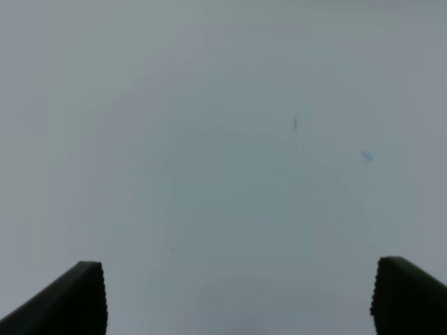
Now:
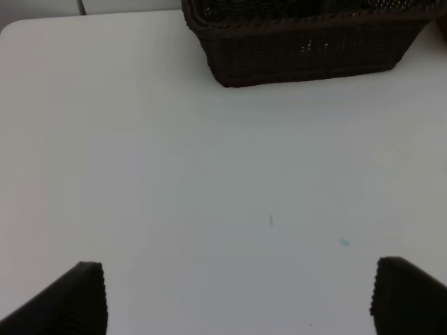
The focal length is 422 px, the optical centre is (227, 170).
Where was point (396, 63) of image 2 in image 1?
out of view
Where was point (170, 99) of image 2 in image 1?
out of view
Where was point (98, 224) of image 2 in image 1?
[116, 108]
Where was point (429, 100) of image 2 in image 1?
out of view
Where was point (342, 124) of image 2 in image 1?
[394, 16]
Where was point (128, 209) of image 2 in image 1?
[147, 95]
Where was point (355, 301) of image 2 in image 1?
[365, 216]
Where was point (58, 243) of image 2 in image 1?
[75, 124]
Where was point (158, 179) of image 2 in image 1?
[180, 63]
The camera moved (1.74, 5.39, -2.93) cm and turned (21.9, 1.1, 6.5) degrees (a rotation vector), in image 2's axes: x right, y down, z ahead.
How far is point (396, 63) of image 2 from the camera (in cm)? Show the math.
In image 1: out of view, so can't triangulate
Estimated depth ≈ 54.4 cm
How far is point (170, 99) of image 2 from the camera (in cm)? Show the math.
In image 1: out of view, so can't triangulate
Estimated depth ≈ 52.6 cm
